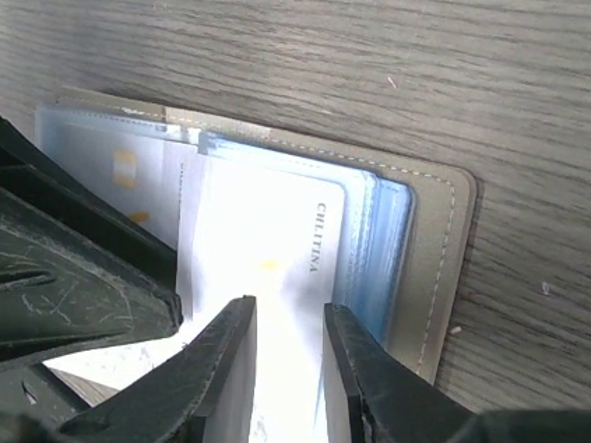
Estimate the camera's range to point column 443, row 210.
Around 136 mm
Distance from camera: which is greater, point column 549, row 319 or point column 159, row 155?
Point column 159, row 155
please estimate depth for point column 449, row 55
Around 132 mm
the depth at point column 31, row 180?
Around 175 mm
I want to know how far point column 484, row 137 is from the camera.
Around 129 mm
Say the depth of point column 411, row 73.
Around 138 mm
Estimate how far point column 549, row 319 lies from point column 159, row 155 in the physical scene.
Around 122 mm
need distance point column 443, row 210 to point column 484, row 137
Around 18 mm
